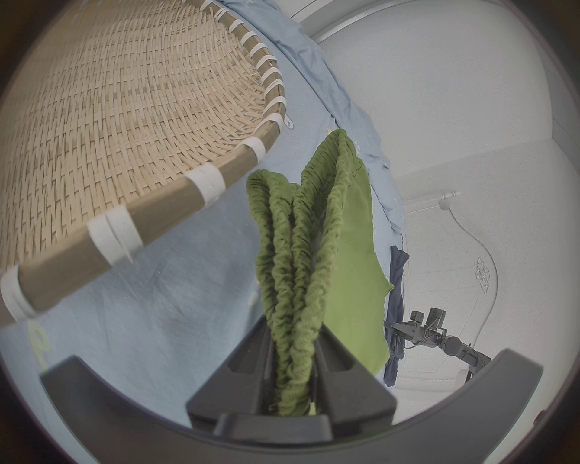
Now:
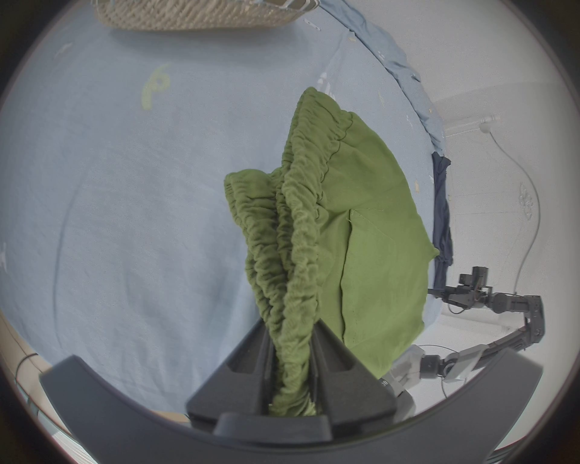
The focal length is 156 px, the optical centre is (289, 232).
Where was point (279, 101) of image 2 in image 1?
[187, 353]
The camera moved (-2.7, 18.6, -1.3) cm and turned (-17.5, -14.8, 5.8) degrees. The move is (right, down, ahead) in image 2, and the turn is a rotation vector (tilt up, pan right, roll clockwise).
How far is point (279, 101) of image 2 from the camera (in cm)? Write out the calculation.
Match in image 1: (187, 353)
Lens distortion: too large to triangulate
Depth ≈ 12.5 cm
